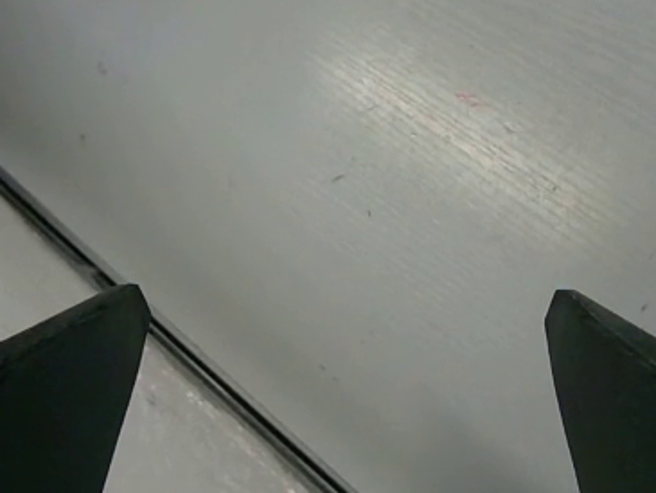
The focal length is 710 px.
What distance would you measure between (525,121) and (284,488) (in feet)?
0.637

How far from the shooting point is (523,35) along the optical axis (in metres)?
0.301

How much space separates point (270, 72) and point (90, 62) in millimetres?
119

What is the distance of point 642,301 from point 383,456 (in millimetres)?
127

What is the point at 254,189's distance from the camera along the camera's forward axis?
35.0cm

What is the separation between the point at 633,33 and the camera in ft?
0.924

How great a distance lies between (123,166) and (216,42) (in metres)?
0.084

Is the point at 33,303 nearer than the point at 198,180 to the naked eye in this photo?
No

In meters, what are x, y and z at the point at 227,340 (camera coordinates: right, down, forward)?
(-0.048, 0.045, 0.348)

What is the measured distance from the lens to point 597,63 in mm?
287

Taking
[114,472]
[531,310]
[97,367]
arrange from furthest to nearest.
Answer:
1. [114,472]
2. [531,310]
3. [97,367]

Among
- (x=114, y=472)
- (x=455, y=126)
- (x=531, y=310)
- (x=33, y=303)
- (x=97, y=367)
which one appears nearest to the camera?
(x=97, y=367)

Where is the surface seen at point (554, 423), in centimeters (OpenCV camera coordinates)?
(9.1, 7.1, 28.1)

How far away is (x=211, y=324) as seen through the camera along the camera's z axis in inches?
13.89

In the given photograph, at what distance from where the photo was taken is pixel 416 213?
31.4cm

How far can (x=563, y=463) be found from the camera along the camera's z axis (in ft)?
0.912

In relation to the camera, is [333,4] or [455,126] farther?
[333,4]

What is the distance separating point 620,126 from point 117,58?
27.0cm

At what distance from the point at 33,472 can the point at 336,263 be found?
0.227 metres

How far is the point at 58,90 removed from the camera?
1.351 ft

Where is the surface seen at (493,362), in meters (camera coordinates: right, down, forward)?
(0.069, 0.048, 0.293)

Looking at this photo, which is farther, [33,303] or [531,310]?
[33,303]

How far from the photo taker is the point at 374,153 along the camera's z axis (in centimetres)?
32.5
